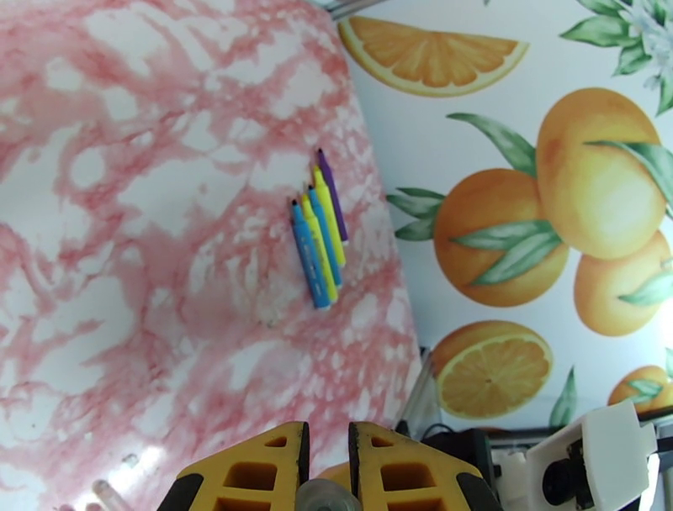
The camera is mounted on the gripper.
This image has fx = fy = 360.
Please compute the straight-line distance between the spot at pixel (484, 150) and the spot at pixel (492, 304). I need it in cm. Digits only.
29.6
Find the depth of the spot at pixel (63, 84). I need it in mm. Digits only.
159
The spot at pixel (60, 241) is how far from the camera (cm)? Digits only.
16.5
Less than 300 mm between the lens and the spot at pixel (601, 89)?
no
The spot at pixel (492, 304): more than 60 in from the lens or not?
no
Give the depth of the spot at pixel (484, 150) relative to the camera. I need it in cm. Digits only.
55.7
